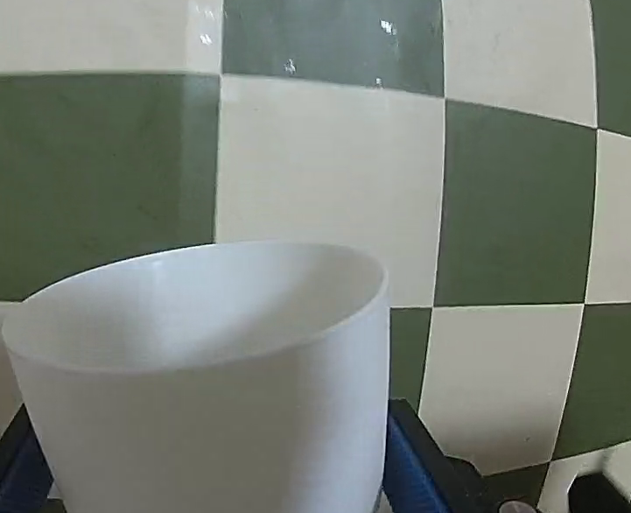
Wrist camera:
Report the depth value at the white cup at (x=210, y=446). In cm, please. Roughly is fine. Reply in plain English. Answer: The estimated depth of the white cup at (x=210, y=446) from the camera is 7 cm.
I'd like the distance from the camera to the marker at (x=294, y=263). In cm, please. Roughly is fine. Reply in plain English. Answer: There isn't a marker in this view.
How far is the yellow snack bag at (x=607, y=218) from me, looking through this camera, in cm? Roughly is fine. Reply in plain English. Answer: I don't see a yellow snack bag.
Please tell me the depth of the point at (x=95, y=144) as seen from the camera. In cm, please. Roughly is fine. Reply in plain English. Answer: The z-distance from the camera to the point at (x=95, y=144) is 15 cm.
